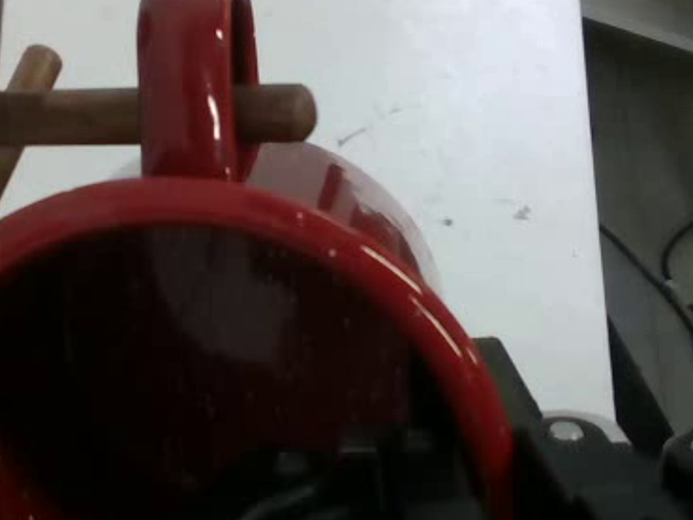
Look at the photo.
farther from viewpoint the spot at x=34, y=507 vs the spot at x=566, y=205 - The spot at x=566, y=205.
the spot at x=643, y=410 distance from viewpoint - 121.2 centimeters.
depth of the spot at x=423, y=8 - 67.9 centimeters.
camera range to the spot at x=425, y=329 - 14.9 centimeters.
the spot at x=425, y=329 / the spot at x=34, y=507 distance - 9.2 centimeters.
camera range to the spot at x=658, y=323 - 134.3 centimeters.
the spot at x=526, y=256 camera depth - 58.5 centimeters.
